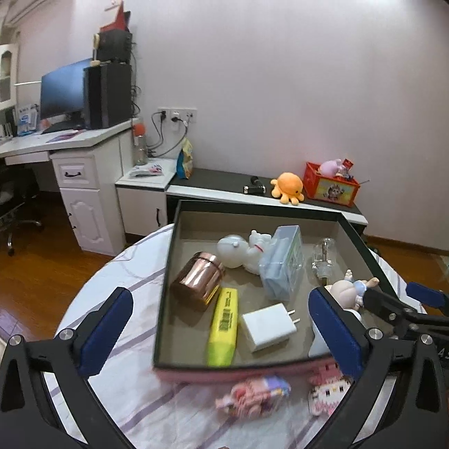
Operator: Scanning this photo from bottom to top, which of the dark strip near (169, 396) or the copper cup do you reach last?
Robot: the copper cup
Operator: Cropping away the upper part of the picture bit by bit, which of the dark strip or the copper cup is the last to remain?
Robot: the dark strip
